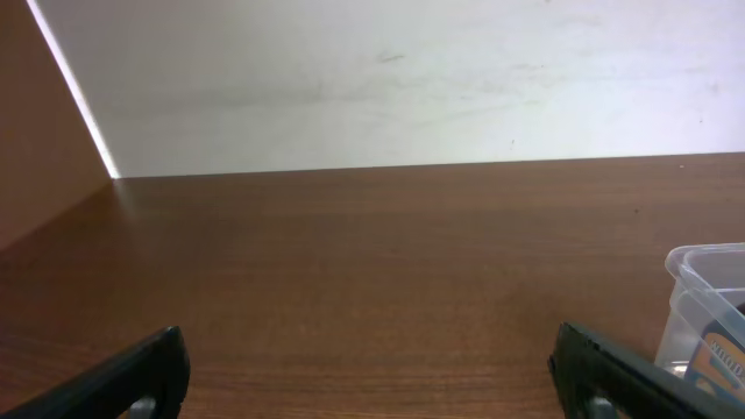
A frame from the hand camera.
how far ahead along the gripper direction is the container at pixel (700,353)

Approx. 8.5 cm.

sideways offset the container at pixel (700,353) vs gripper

18.6 cm to the right to line up with the container at pixel (700,353).

